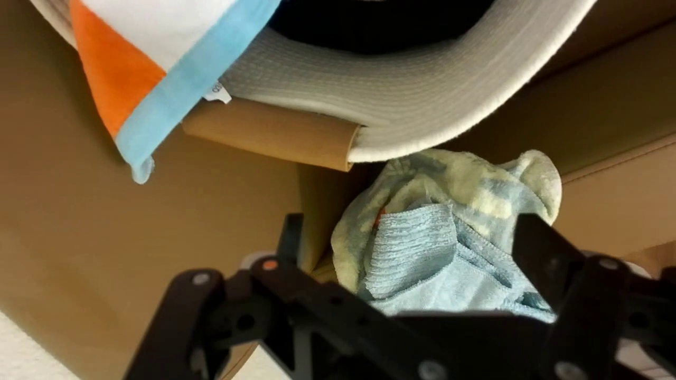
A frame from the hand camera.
Input: Is the pixel column number of the pale yellow-and-grey patterned cloth seen at (464, 184) lower than that of the image's centre column?
Output: no
Input: Which side, left or right, should the arm veer to deliberately nudge the pale yellow-and-grey patterned cloth seen at (464, 184)?
Output: right
